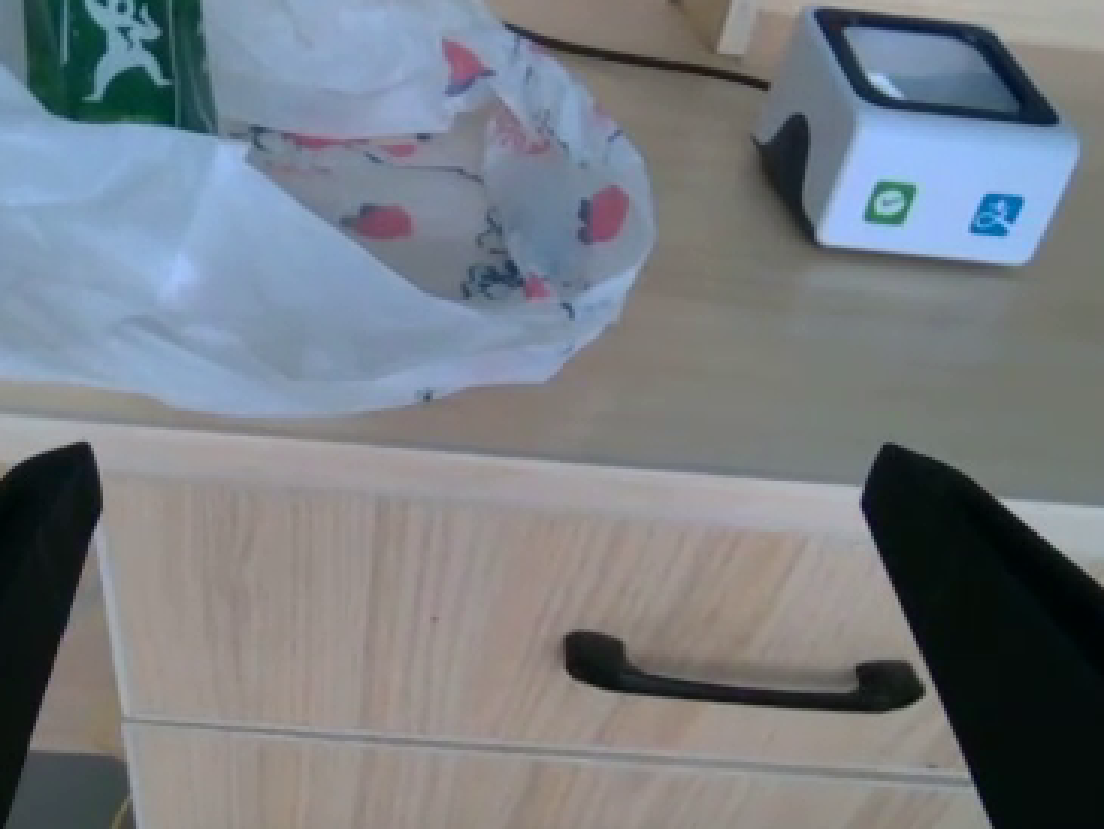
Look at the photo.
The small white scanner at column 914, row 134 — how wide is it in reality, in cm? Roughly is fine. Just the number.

13

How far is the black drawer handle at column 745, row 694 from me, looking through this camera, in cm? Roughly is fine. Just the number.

34

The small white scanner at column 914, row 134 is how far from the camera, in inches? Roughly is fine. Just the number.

15

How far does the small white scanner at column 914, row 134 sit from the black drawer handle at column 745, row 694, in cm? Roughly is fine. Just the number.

22

